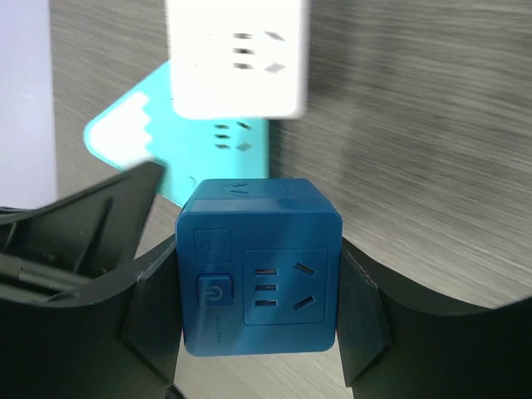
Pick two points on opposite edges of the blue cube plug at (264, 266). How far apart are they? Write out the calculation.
True size ≈ 5.4 cm
Endpoints: (179, 268), (338, 265)
Size in the image = sqrt((338 - 179)^2 + (268 - 265)^2) = 159 px
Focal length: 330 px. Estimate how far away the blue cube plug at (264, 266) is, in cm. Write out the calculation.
Depth = focal length * true size / size in the image = 330 * 5.4 / 159 = 11.2 cm
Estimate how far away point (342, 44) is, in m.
0.19
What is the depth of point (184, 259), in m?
0.11
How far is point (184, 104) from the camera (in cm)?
15.4
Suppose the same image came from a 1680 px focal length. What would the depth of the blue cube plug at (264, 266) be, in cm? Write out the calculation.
Depth = focal length * true size / size in the image = 1680 * 5.4 / 159 = 57.1 cm
